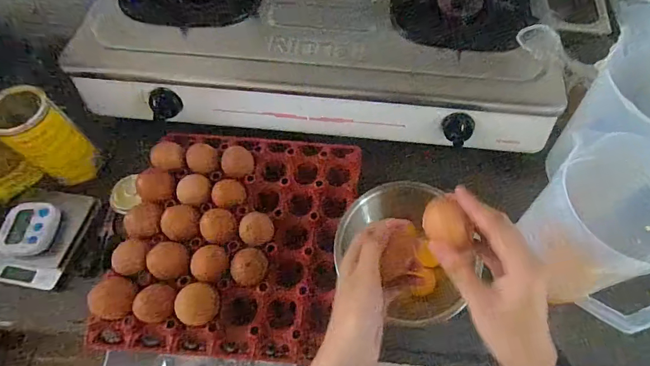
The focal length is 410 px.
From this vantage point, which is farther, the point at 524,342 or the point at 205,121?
the point at 205,121

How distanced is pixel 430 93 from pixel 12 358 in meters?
1.282

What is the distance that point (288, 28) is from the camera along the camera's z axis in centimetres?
60.2

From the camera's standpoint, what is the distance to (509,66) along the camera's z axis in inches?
21.28

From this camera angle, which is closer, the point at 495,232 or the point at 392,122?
the point at 495,232

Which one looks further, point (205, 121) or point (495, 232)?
point (205, 121)

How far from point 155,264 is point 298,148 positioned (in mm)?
228

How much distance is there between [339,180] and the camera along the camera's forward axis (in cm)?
57.6

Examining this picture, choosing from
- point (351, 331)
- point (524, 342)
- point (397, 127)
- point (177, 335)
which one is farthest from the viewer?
point (397, 127)

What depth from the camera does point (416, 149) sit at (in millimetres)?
567

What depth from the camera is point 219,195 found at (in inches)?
21.63

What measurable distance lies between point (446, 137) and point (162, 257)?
0.396 meters

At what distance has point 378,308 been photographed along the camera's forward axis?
0.363 meters

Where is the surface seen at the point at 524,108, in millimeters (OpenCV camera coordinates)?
(276, -102, 527)

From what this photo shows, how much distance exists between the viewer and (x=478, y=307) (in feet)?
1.063

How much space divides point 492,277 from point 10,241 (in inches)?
23.07

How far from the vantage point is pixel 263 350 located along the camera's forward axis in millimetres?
489

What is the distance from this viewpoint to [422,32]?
1.912ft

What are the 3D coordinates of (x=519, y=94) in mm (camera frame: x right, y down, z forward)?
(271, -123, 532)

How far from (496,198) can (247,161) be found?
1.141ft

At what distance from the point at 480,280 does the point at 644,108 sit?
717 mm

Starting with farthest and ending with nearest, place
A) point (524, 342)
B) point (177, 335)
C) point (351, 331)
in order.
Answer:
1. point (177, 335)
2. point (351, 331)
3. point (524, 342)

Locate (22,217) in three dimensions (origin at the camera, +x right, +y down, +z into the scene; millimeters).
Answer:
(-389, 43, 587)
